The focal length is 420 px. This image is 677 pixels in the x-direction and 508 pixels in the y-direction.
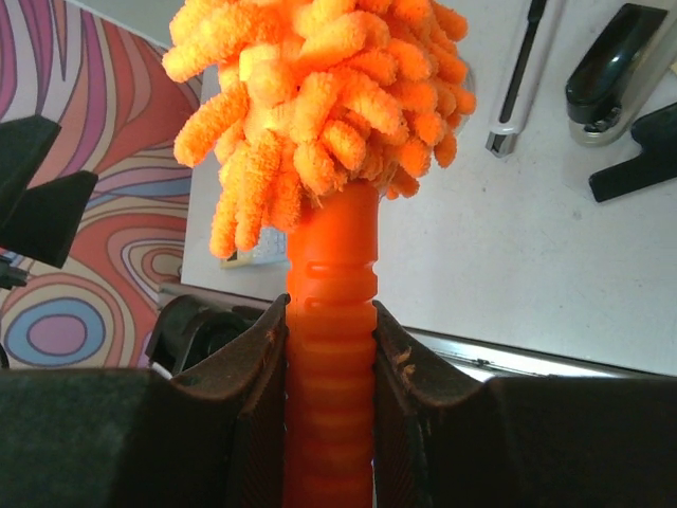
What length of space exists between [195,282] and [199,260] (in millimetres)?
33

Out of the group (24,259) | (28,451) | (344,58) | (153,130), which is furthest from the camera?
(153,130)

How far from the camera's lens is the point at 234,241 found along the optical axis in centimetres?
10.2

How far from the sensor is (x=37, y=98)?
55.3 cm

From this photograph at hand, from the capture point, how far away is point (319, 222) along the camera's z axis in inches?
4.10

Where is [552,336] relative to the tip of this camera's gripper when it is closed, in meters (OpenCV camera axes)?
(0.160, 0.039, 0.156)

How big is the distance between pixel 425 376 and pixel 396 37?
0.077 metres

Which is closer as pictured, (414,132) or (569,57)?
(414,132)

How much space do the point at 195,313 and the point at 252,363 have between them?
1.027 feet

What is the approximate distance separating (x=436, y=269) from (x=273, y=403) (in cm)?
30.3

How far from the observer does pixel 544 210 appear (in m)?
0.316

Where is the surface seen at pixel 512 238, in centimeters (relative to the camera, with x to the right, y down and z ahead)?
(13.9, -1.6, 33.0)

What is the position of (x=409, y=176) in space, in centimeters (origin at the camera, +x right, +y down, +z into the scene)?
(2.1, -2.3, 11.9)

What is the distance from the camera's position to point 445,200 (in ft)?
1.216

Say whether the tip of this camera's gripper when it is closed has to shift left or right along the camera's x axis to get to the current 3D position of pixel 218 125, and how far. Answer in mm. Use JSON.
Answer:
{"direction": "left", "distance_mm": 27}

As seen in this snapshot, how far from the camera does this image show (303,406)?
0.338 ft

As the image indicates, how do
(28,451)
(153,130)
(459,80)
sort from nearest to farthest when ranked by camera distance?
(28,451), (459,80), (153,130)

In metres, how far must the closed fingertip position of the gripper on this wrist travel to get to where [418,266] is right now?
0.245

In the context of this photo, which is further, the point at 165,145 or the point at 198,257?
the point at 165,145

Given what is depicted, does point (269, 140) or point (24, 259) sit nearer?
point (269, 140)

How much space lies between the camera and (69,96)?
0.580 m

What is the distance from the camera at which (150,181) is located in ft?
2.203

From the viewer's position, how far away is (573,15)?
31.4 cm

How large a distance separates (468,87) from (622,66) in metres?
0.132

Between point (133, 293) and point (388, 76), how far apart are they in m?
0.667

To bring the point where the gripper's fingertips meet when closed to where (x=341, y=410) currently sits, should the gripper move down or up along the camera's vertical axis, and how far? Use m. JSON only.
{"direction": "down", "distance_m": 0.020}

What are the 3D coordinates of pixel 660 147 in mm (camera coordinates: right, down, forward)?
(206, -71, 264)
